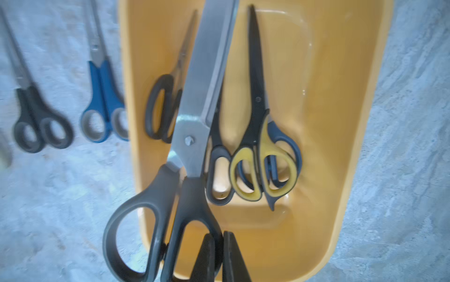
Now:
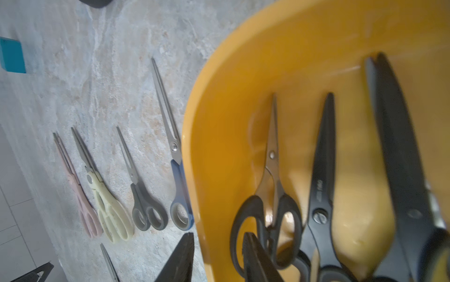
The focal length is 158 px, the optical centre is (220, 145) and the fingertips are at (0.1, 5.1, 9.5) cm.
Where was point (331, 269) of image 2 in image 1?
[217, 147]
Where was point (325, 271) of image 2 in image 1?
[214, 149]
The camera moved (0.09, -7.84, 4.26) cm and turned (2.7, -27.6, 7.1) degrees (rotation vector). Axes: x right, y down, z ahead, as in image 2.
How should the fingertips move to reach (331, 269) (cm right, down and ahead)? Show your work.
Match in image 1: (217, 147)
Lens distortion: small
Without the rotation = (217, 147) rotated by (-2.7, 27.6, -7.1) degrees = (300, 150)
Shift in y = 150 - 269 = -119 px
Pixels from centre = 150 - 145 = 5 px
Depth = (focal length · move down - pixels from centre · move ahead) / shift = (158 · (-7.84) - 5 · 4.26) / (-119) = (-1238.72 - 21.3) / (-119) = -1260.02 / (-119) = 10.6 cm
Right of the camera ≈ 7.5 cm
Down from the camera ≈ 7.8 cm
From the fingertips = (right, down, depth) - fingertips = (7.5, 7.8, 10.6) - (0.1, 5.1, 9.5) = (7.4, 2.7, 1.1) cm
Between the fingers? no
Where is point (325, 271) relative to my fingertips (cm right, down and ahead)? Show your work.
Match in image 1: (214, 149)
Lens distortion: small
Without the rotation = (214, 149) rotated by (-2.7, 27.6, -7.1) degrees = (296, 153)
Shift in y = 153 - 271 = -118 px
Pixels from centre = 153 - 145 = 8 px
Depth = (focal length · move down - pixels from centre · move ahead) / shift = (158 · (-7.84) - 8 · 4.26) / (-118) = (-1238.72 - 34.08) / (-118) = -1272.8 / (-118) = 10.8 cm
Right of the camera ≈ 7.2 cm
Down from the camera ≈ 8.1 cm
From the fingertips = (right, down, depth) - fingertips = (7.2, 8.1, 10.8) - (0.1, 5.1, 9.5) = (7.1, 3.0, 1.3) cm
Between the fingers? no
